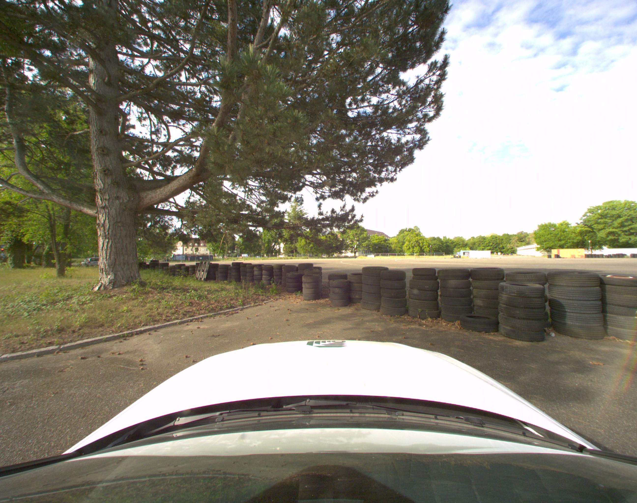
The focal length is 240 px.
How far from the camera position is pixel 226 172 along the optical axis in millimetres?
2996

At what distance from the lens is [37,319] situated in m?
4.76

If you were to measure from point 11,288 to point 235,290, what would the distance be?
433 inches

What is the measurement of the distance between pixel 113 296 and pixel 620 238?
389 feet

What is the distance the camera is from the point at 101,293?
6.82m

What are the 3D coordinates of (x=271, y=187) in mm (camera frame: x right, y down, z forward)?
(-899, -1072, 4158)

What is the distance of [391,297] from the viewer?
5.89m

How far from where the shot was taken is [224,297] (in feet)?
24.2

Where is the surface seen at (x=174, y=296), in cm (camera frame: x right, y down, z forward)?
(-430, 131, 690)

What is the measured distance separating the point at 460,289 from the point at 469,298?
0.92 ft

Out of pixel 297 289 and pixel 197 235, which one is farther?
pixel 197 235

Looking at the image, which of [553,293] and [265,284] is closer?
[553,293]

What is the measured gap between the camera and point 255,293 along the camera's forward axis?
325 inches

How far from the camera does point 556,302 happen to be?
433 centimetres

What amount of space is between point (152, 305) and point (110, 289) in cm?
218

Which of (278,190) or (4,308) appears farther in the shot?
(4,308)

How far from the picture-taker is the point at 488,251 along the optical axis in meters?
79.8

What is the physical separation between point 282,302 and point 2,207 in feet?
54.5

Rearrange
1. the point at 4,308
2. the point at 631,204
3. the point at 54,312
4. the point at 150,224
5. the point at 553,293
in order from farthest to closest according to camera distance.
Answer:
the point at 631,204, the point at 150,224, the point at 4,308, the point at 54,312, the point at 553,293

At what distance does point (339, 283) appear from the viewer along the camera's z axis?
6986 millimetres

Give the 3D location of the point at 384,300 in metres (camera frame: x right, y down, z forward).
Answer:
(1.55, 1.25, 6.02)

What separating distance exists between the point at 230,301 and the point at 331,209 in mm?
6027

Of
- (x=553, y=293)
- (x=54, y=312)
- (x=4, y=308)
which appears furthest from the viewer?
(x=4, y=308)
